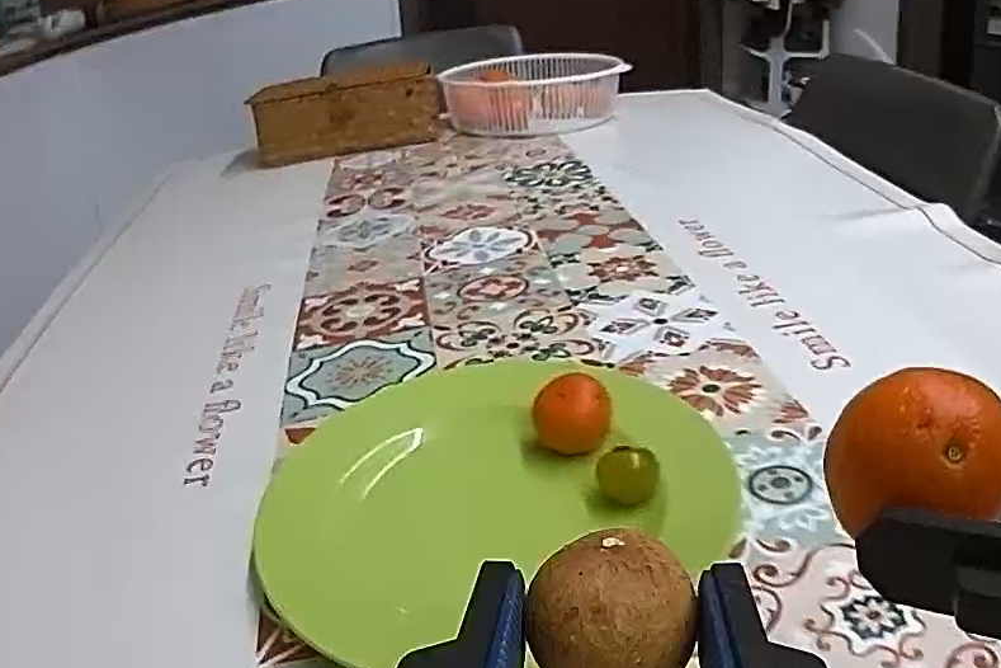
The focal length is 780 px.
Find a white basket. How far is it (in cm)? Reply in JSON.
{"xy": [536, 90], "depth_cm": 94.1}
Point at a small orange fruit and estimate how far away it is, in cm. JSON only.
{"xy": [570, 410], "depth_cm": 37.3}
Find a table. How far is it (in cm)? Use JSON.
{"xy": [50, 541], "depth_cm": 34.1}
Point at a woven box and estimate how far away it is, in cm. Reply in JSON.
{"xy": [343, 111], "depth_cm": 94.8}
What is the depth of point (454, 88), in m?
0.981
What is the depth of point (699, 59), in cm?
233.1
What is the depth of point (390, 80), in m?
0.947
